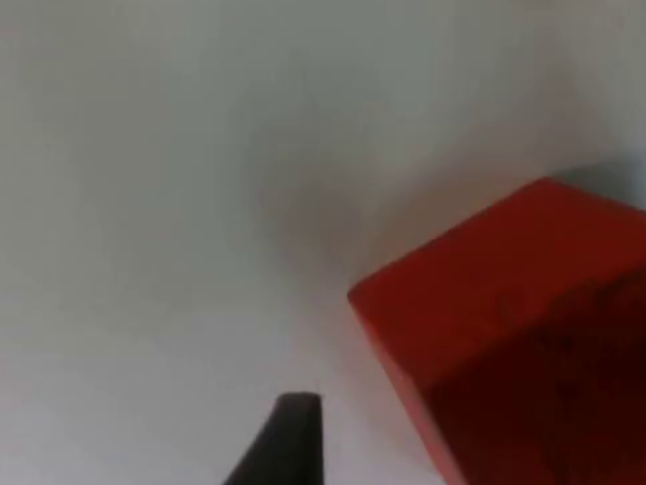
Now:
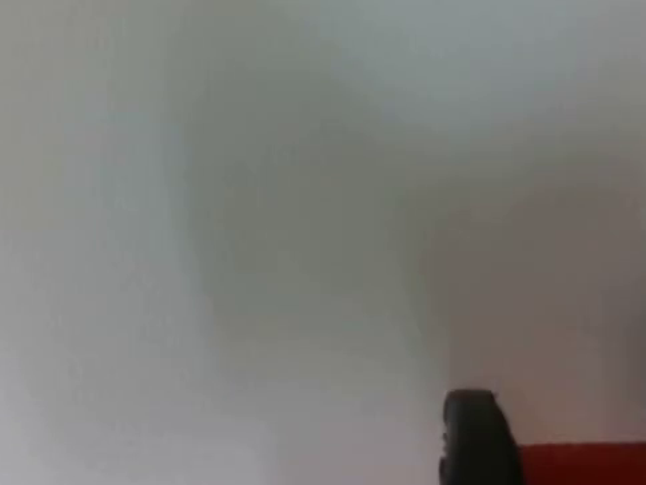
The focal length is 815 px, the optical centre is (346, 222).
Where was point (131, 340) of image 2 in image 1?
[115, 353]
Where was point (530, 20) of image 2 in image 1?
[415, 64]
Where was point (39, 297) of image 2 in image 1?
[37, 323]
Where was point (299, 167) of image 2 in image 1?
[240, 199]
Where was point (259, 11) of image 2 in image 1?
[194, 77]
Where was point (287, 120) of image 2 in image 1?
[226, 162]
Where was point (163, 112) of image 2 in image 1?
[124, 165]
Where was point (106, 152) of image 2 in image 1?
[81, 201]
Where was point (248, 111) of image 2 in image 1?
[194, 157]
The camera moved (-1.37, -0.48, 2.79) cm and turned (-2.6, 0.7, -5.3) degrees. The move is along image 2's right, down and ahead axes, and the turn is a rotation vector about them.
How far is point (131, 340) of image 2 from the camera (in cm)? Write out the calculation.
Same point in image 1: (115, 353)
Lens distortion: small
With the camera's turn undone = (115, 353) rotated by (2.6, -0.7, 5.3) degrees = (96, 294)
Disparity in y = 294 - 340 = -46 px
Pixels from centre = 294 - 222 = 72 px
Depth = (focal length * move down - pixels from centre * move ahead) / disparity = (815 * (-0.48) - 72 * 2.79) / (-46) = (-391.2 - 200.88) / (-46) = -592.08 / (-46) = 12.9 cm
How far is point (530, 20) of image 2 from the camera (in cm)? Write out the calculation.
Same point in image 1: (415, 64)
Lens distortion: small
With the camera's turn undone = (415, 64) rotated by (2.6, -0.7, 5.3) degrees = (422, 32)
Disparity in x = 422 - 530 = -108 px
Pixels from centre = 422 - 346 = 76 px
Depth = (focal length * move right - pixels from centre * move ahead) / disparity = (815 * (-1.37) - 76 * 2.79) / (-108) = (-1116.55 - 212.04) / (-108) = -1328.59 / (-108) = 12.3 cm
